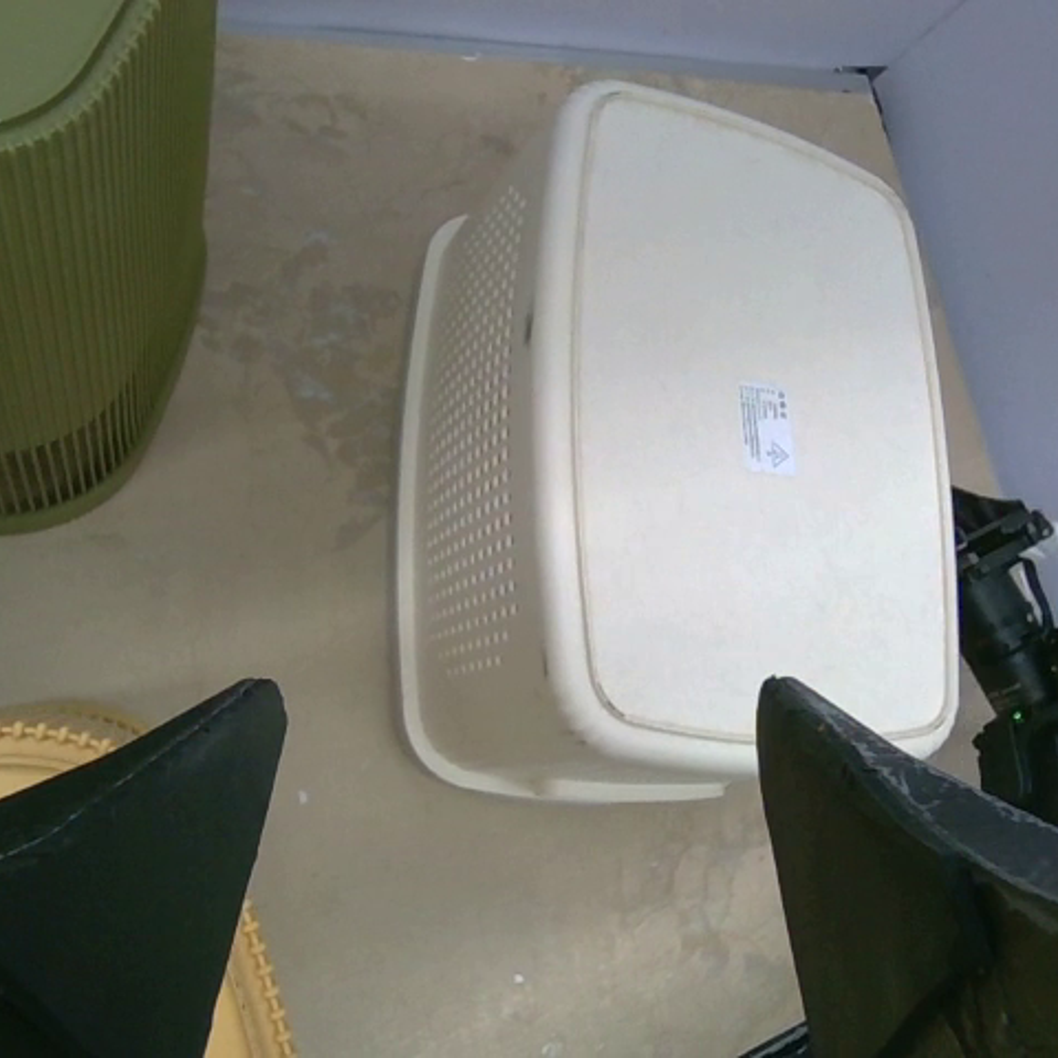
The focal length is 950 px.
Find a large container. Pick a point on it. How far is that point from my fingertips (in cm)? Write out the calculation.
Where the fingertips would meet: at (523, 692), depth ≈ 14.8 cm
Large container: at (677, 527), depth ≈ 43.0 cm
Forward = object depth - fingertip depth = 43.0 - 14.8 = 28.2 cm
Right of the fingertips ≈ 5.6 cm
Down from the fingertips ≈ -2.9 cm
Straight-line distance = sqrt(forward^2 + right^2 + down^2) = sqrt(28.2^2 + 5.6^2 + (-2.9)^2) = 28.9 cm
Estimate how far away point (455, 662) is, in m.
0.486
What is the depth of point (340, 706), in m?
0.537
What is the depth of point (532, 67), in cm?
70.0
